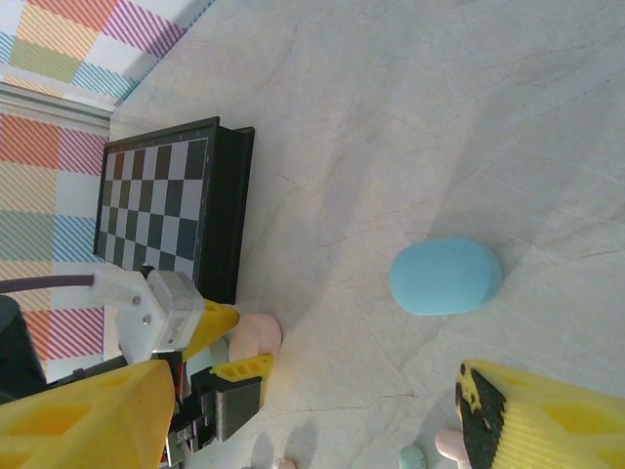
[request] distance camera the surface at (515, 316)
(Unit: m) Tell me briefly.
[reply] About 0.199 m.
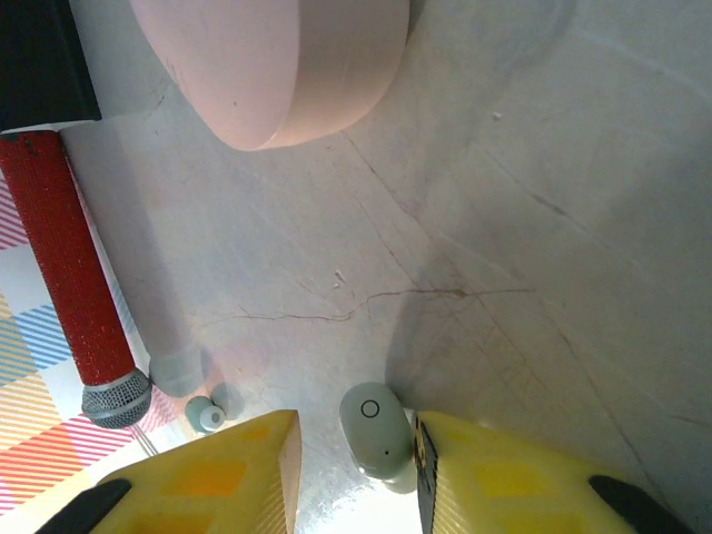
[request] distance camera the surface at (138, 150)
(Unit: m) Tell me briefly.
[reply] About 0.186 m.
